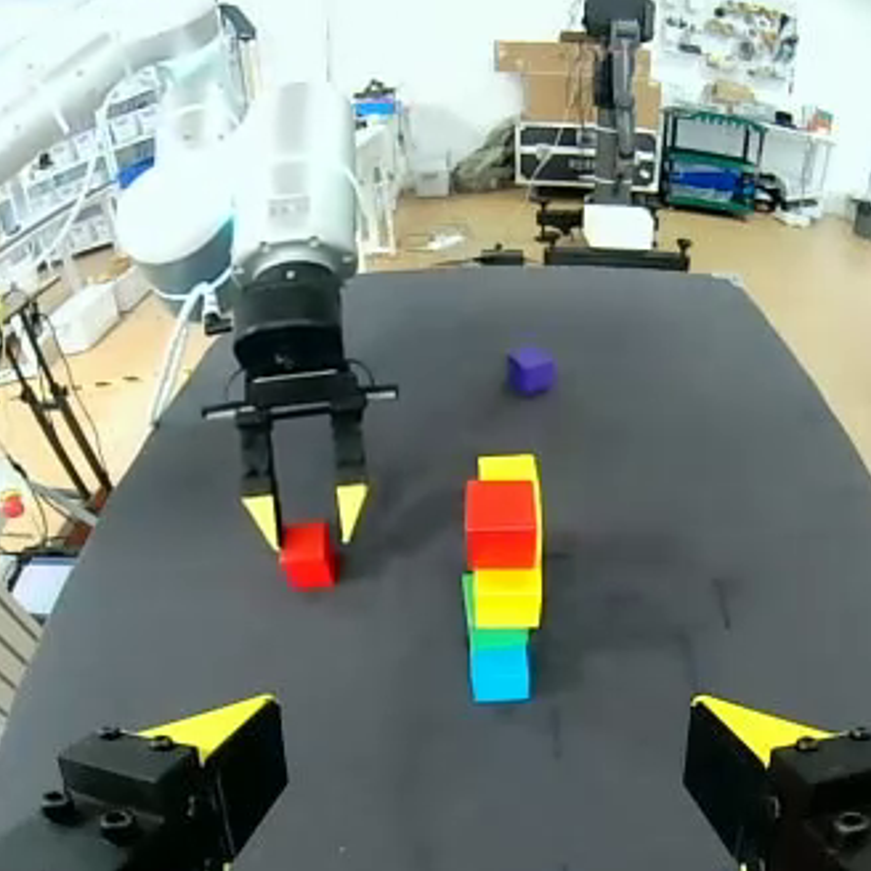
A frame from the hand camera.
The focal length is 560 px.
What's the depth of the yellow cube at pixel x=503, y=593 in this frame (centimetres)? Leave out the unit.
25.4
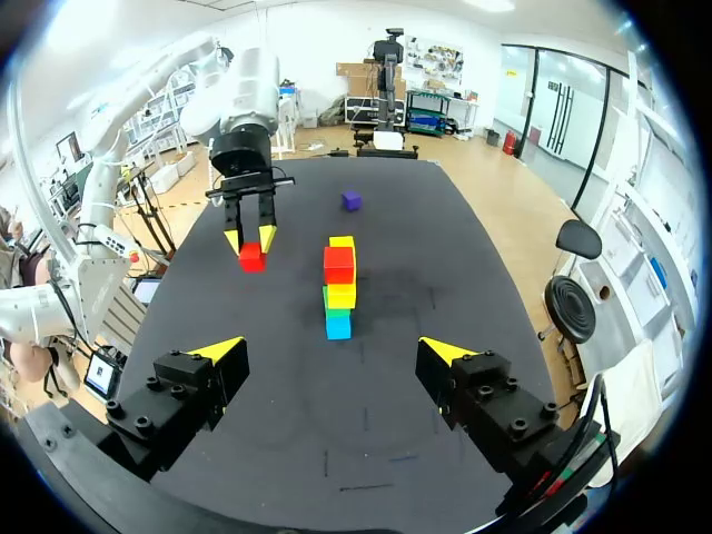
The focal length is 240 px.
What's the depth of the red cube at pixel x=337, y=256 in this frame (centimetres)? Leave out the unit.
24.3
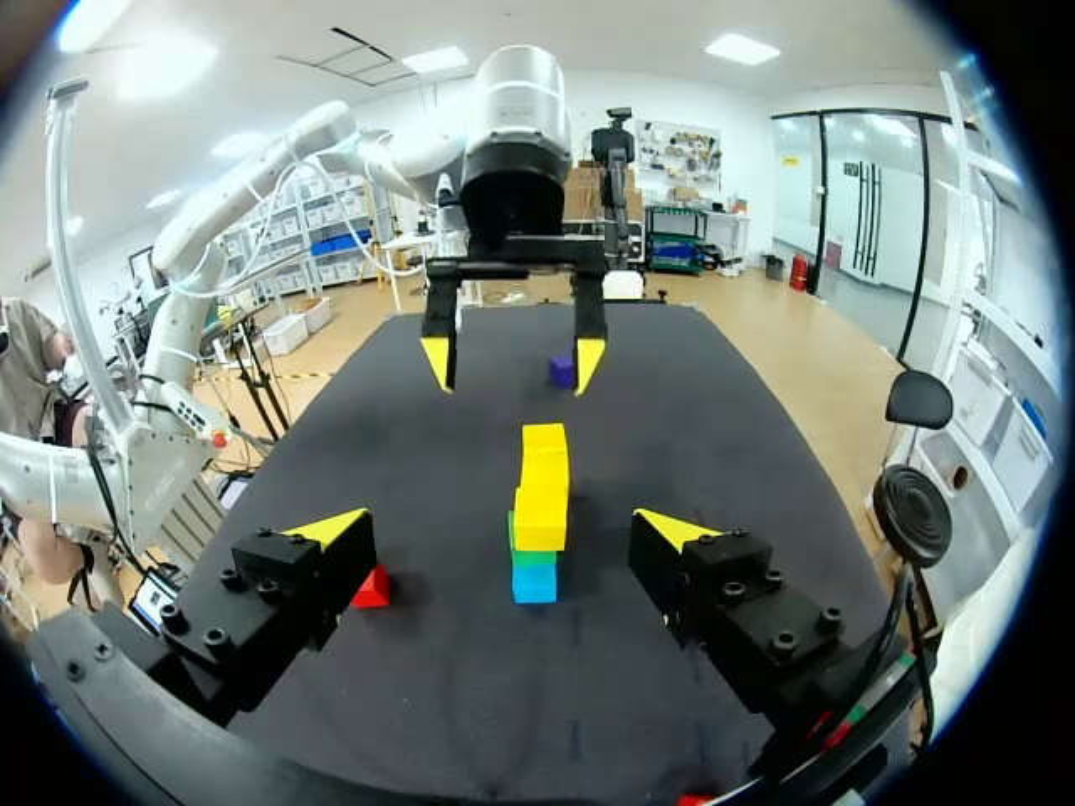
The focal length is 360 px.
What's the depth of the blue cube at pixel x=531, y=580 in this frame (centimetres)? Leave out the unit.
22.0
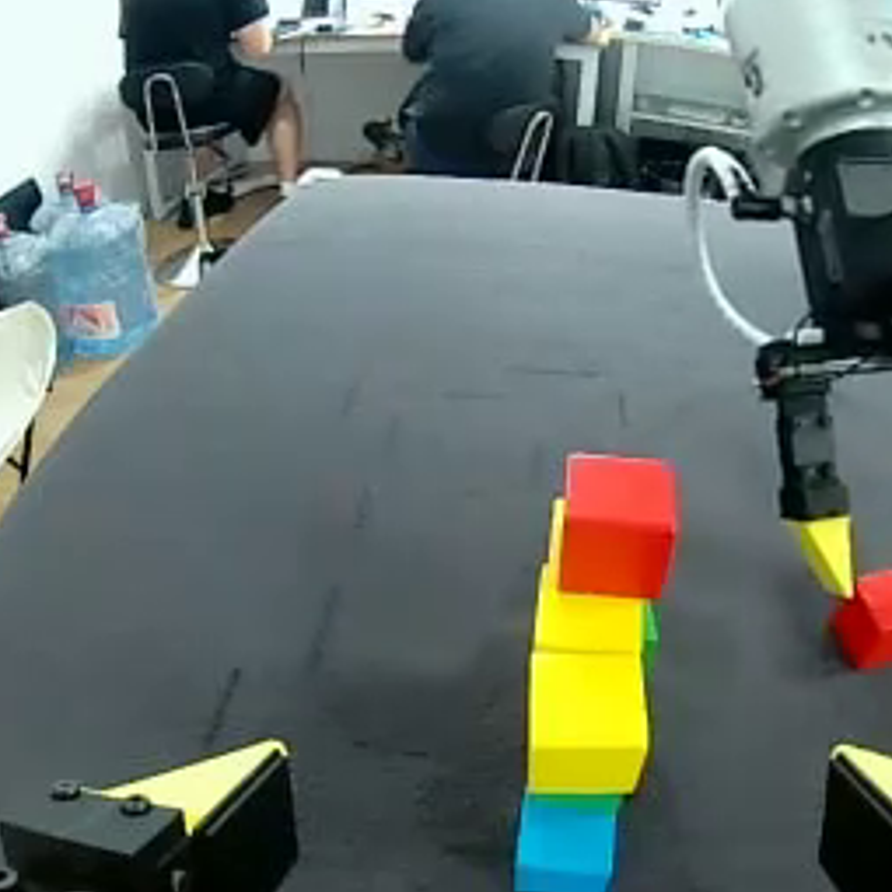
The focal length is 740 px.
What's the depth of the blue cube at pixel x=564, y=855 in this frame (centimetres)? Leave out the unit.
21.0
